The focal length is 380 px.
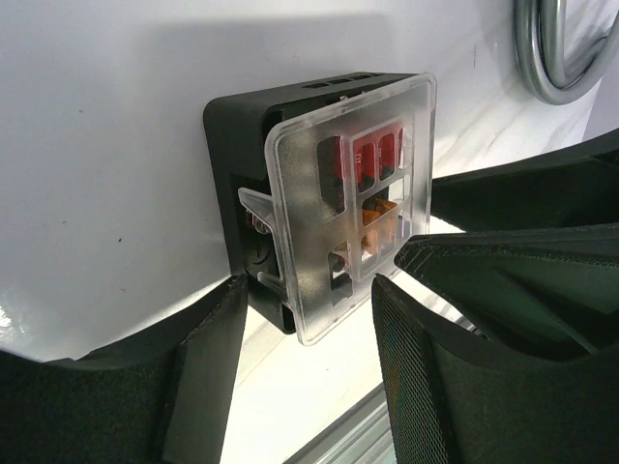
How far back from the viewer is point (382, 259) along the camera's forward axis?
161 millimetres

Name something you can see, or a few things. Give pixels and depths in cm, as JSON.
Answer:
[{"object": "hose", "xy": [542, 58], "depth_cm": 27.1}, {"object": "fuse box", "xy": [329, 203], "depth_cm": 12.7}]

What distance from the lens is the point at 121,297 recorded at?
0.422ft

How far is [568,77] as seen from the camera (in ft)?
1.10

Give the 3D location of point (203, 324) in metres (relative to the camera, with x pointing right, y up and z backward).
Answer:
(-0.028, -0.024, -0.101)

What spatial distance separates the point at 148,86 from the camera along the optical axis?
11.2cm

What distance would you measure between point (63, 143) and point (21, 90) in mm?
15

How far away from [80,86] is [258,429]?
18.7 cm

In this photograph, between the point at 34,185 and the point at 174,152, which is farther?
the point at 174,152

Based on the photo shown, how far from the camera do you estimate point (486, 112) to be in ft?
0.90

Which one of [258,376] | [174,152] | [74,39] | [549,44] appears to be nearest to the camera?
[74,39]

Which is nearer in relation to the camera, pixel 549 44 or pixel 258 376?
pixel 258 376

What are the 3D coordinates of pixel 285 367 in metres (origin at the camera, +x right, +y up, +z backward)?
(-0.013, -0.074, -0.208)

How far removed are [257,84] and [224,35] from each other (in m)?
0.02

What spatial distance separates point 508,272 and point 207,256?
0.11 meters

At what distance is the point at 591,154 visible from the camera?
0.15 m

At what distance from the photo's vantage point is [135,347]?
0.260ft

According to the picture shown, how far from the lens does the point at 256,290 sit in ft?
0.47
